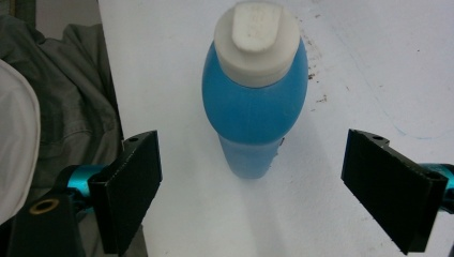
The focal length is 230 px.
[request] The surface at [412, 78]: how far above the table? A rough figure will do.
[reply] 0 cm
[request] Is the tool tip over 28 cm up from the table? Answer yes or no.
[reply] No
